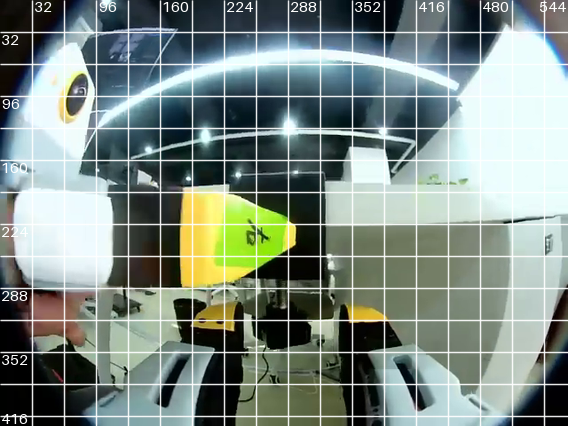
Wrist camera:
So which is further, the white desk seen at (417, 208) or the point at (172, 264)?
the white desk seen at (417, 208)
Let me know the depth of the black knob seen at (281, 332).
~0.096 metres
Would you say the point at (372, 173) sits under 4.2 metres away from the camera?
yes
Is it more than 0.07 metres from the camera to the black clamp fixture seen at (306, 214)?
yes
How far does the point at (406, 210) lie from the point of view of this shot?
~0.088 metres
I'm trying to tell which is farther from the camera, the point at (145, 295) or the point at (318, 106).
the point at (318, 106)
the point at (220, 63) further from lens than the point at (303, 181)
yes
